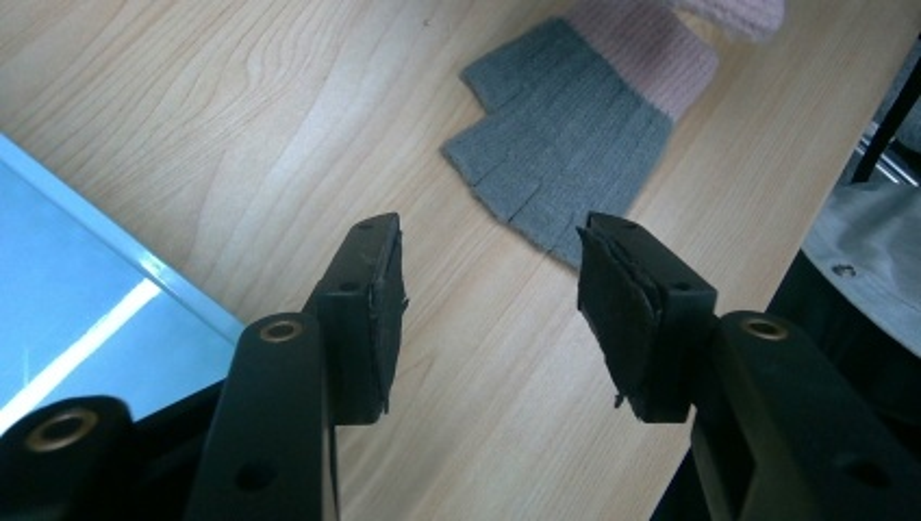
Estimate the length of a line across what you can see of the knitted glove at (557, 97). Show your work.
Actual span: about 10.6 cm
Endpoints: (491, 54), (657, 162)
Span in the image = sqrt((657 - 491)^2 + (162 - 54)^2) = 198 px
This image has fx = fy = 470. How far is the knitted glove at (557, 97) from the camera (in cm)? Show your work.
Depth = focal length * actual span / span in the image = 470 * 10.6 / 198 = 25.2 cm
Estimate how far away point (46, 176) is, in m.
0.123
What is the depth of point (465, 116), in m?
0.241
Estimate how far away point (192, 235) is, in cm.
20.7
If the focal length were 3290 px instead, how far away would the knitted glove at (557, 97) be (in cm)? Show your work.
Depth = focal length * actual span / span in the image = 3290 * 10.6 / 198 = 176.1 cm
